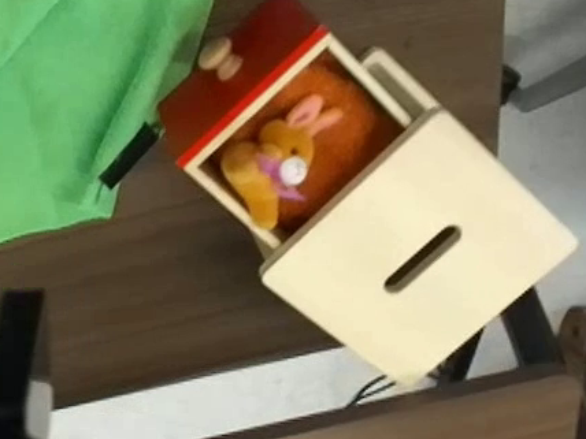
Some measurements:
What distance separates the pale wooden box near (423, 238) from the camera?
A: 82.0 centimeters B: 40.7 centimeters C: 57.8 centimeters
C
Ranking pixel (358, 426) and pixel (236, 115) by distance from the camera, which comes out farther?
A: pixel (236, 115) B: pixel (358, 426)
B
Let me know the depth of the orange soft toy near (251, 181).
A: 108.9 centimeters B: 212.4 centimeters C: 55.9 centimeters
C
Depth of pixel (427, 148) from the viewer?
A: 55.3 centimeters B: 82.6 centimeters
A
What distance is pixel (351, 252) from the camera at?
A: 57.2 centimeters B: 31.0 centimeters
A
I'd like the distance from the camera to pixel (337, 205).
A: 10.3 centimeters B: 18.1 centimeters C: 31.7 centimeters D: 55.5 centimeters
D
Report the depth value at pixel (204, 81).
A: 98.6 centimeters B: 165.0 centimeters C: 58.9 centimeters
C
How far do you reckon the orange soft toy near (251, 181) is from the pale wooden box near (423, 238)?
A: 1.5 centimeters B: 2.9 centimeters C: 5.4 centimeters D: 10.3 centimeters
D
